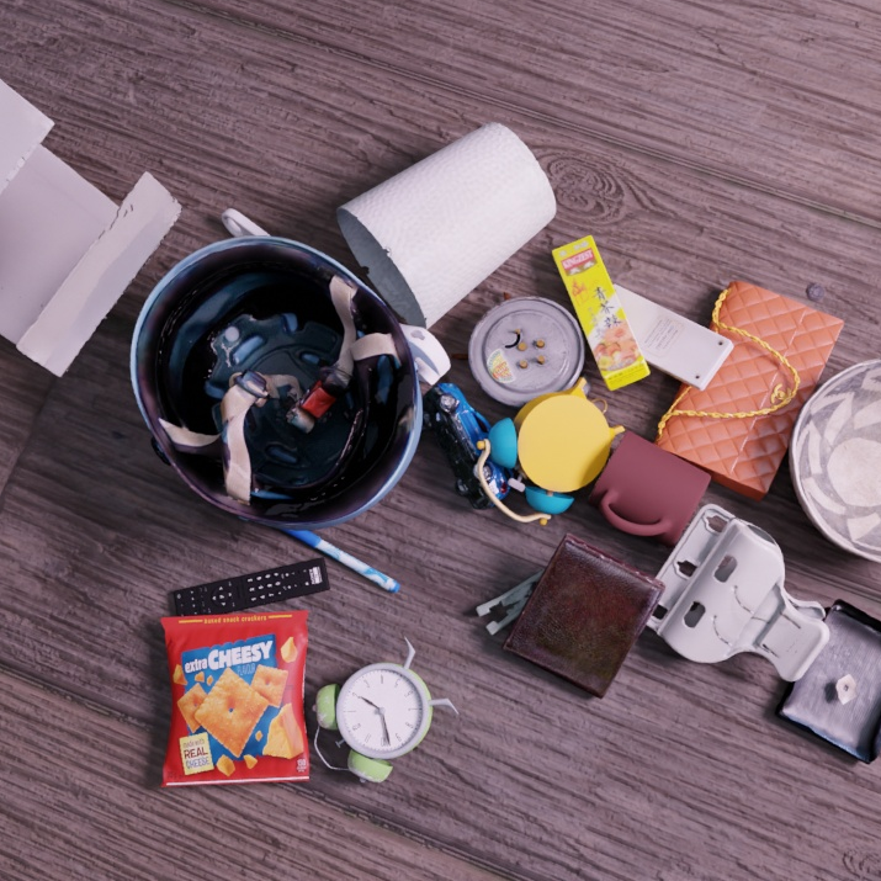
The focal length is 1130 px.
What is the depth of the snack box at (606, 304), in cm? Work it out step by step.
Edge pixels: (571, 242), (630, 384)
Actual size parallel to the image plane: about 13.9 cm
Size in pixels = sqrt((630 - 571)^2 + (384 - 242)^2) = 154 px
Distance = focal length * actual size / size in pixels = 1130 * 13.9 / 154 = 102.0 cm
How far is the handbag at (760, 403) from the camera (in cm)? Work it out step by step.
Edge pixels: (796, 301), (713, 479)
Actual size parallel to the image plane: about 17.5 cm
Size in pixels = sqrt((796 - 713)^2 + (479 - 301)^2) = 196 px
Distance = focal length * actual size / size in pixels = 1130 * 17.5 / 196 = 100.9 cm
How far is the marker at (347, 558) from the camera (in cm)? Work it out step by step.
Edge pixels: (288, 529), (398, 591)
Actual size parallel to the image plane: about 11.4 cm
Size in pixels = sqrt((398 - 288)^2 + (591 - 529)^2) = 126 px
Distance = focal length * actual size / size in pixels = 1130 * 11.4 / 126 = 102.2 cm
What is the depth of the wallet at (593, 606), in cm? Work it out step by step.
Edge pixels: (617, 559), (556, 675)
Actual size parallel to the image plane: about 11.3 cm
Size in pixels = sqrt((617 - 556)^2 + (675 - 559)^2) = 131 px
Distance = focal length * actual size / size in pixels = 1130 * 11.3 / 131 = 97.5 cm
